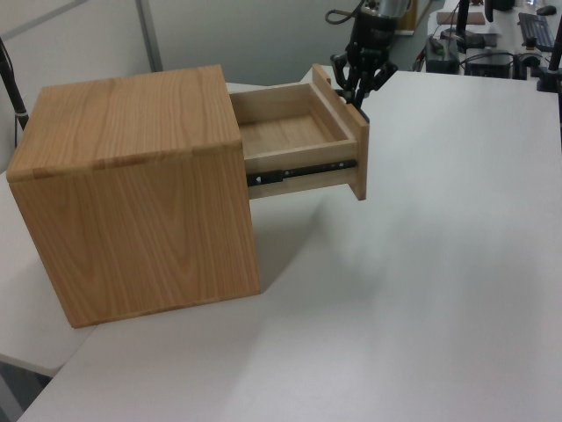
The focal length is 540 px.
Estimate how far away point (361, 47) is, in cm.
96.2
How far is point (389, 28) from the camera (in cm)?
93.0
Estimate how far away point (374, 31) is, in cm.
92.9
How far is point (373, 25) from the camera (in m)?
0.92
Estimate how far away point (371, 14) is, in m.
0.93
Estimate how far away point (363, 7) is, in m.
0.92
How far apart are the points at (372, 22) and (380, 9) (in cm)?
2.7
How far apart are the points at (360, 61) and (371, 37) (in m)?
0.05
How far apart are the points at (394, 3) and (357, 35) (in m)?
0.08
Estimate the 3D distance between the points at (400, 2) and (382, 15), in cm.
3.6
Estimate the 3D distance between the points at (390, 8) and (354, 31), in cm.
7.7
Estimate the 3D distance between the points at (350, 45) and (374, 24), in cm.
6.0
